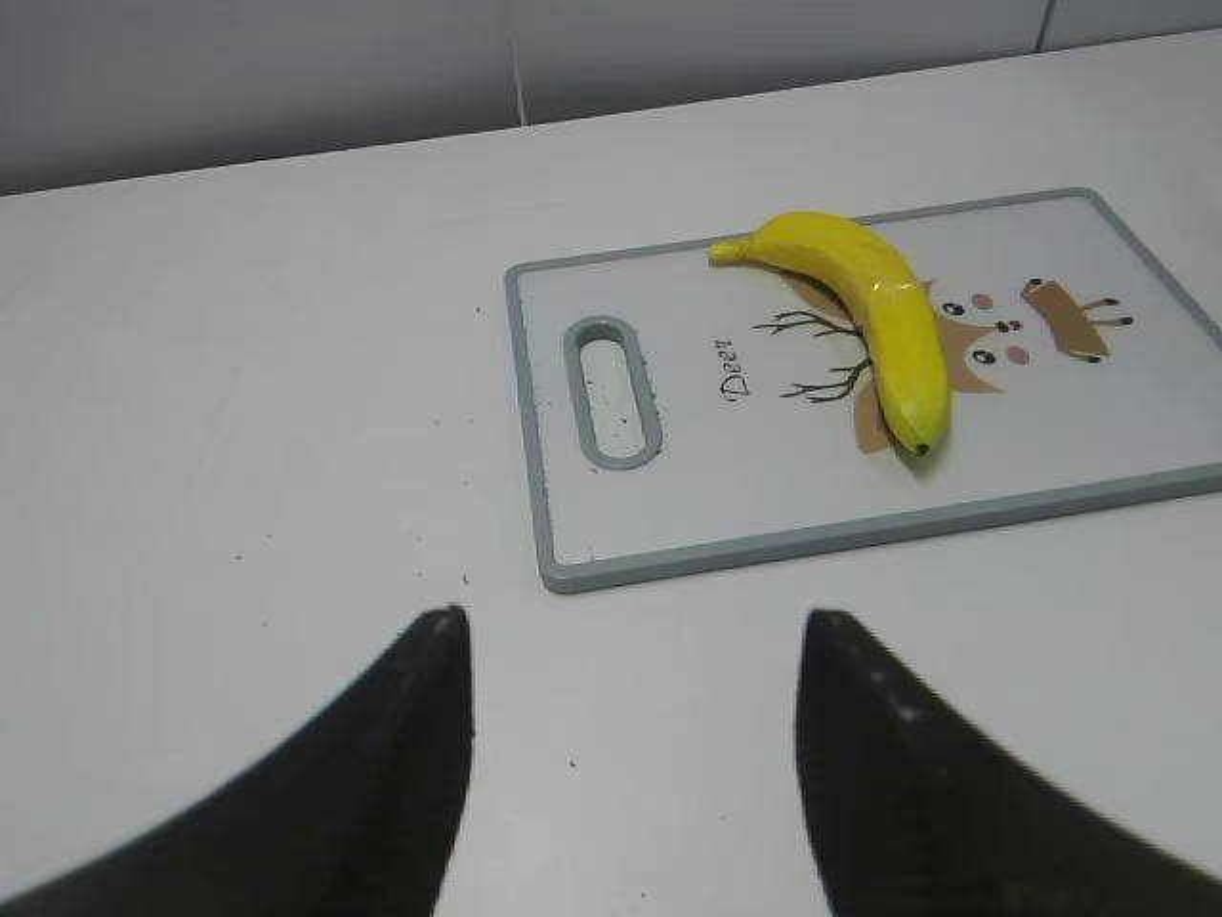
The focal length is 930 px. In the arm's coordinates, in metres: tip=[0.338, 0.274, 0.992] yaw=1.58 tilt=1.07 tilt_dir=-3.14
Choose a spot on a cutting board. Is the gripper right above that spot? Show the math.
Cutting board: at (554, 461)
Spot straight below the gripper: below the image
Gap right in the image ≈ -0.030 m
Gap up in the image ≈ 0.238 m
Image right, in the arm's axes = (cos(yaw), sin(yaw)) = (cos(1.58), sin(1.58)) = (-0.009, 1.000)
Image up, in the arm's axes = (-sin(yaw), cos(yaw)) = (-1.000, -0.009)
Move = gap right × image right + gap up × image up = -0.030 × (-0.009, 1.000) + 0.238 × (-1.000, -0.009) = (-0.238, -0.032) m
Goal = tip + move = (0.338, 0.274) + (-0.238, -0.032) = (0.100, 0.242) m
Length of the move = √((-0.238)² + (-0.032)²) = 0.240 m
Lined up (within 0.02 m)? 0.240 ≥ 0.02, so no
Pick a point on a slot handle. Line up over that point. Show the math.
Slot handle: at (615, 386)
Spot straight below the gripper: below the image
Gap right in the image ≈ 0.000 m
Gap up in the image ≈ 0.290 m
Image right, in the arm's axes = (cos(yaw), sin(yaw)) = (cos(1.58), sin(1.58)) = (-0.009, 1.000)
Image up, in the arm's axes = (-sin(yaw), cos(yaw)) = (-1.000, -0.009)
Move = gap right × image right + gap up × image up = 0.000 × (-0.009, 1.000) + 0.290 × (-1.000, -0.009) = (-0.290, -0.003) m
Goal = tip + move = (0.338, 0.274) + (-0.290, -0.003) = (0.048, 0.271) m
Length of the move = √((-0.290)² + (-0.003)²) = 0.290 m
Already lined up (within 0.02 m)? 0.290 ≥ 0.02, so no
